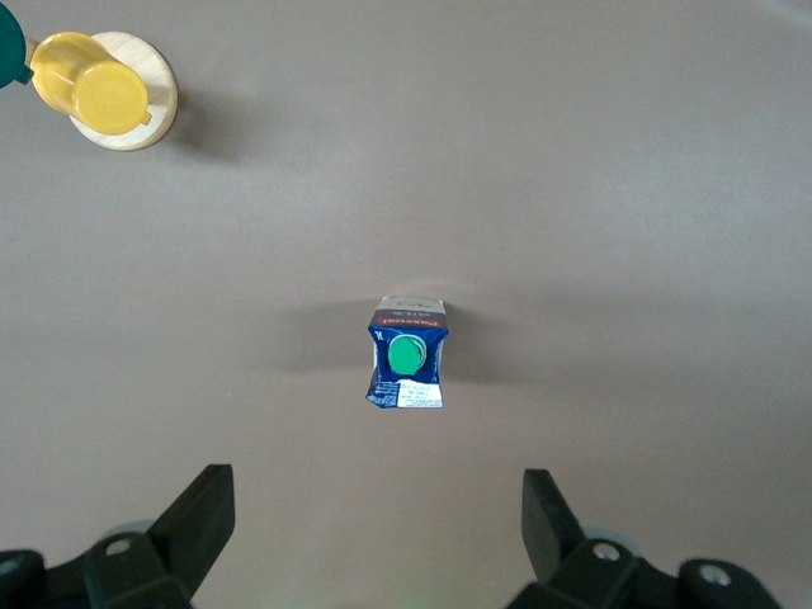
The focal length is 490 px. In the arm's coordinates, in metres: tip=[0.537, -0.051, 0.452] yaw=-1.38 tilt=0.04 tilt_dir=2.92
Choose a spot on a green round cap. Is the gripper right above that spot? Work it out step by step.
Green round cap: pixel (407, 349)
Going straight down, the gripper lands at: (402, 346)
Error right in the image ≈ 0.005 m
Error up in the image ≈ -0.003 m
Image right, in the arm's axes = (cos(yaw), sin(yaw)) = (cos(-1.38), sin(-1.38)) = (0.190, -0.982)
Image up, in the arm's axes = (-sin(yaw), cos(yaw)) = (0.982, 0.190)
Move = error right × image right + error up × image up = 0.005 × (0.190, -0.982) + (-0.003) × (0.982, 0.190) = (-0.002, -0.005) m
Target = tip + move = (0.537, -0.051) + (-0.002, -0.005) = (0.535, -0.056) m
Distance to move = √((-0.002)² + (-0.005)²) = 0.005 m
Lined up (within 0.02 m)? 0.005 < 0.02, so yes
